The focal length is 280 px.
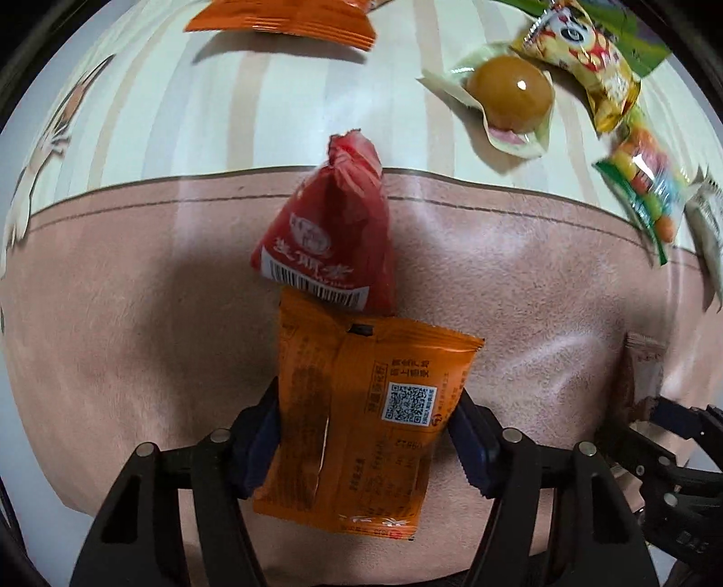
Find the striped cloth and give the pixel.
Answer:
(180, 113)

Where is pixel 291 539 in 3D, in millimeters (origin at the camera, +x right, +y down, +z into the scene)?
(-41, 133, 112)

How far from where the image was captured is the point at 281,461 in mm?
85

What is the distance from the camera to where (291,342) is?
88 mm

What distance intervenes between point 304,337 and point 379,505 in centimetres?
7.1

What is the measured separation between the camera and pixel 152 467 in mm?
50

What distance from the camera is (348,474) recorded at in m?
0.086

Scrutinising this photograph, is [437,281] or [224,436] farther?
[437,281]

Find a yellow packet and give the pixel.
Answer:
(587, 59)

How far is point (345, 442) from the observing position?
0.280 ft

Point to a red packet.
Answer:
(334, 244)

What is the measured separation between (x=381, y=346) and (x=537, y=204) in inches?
3.69

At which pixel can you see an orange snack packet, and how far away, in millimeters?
(361, 420), 86 millimeters

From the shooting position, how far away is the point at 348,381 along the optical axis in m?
0.086

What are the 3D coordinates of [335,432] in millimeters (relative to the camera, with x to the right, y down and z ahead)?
(-9, 42, 85)

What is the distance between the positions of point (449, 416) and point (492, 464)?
0.028 meters

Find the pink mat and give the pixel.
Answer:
[113, 294]

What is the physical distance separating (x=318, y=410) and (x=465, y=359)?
0.168ft

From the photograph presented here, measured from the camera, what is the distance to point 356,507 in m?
0.085

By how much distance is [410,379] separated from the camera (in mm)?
86
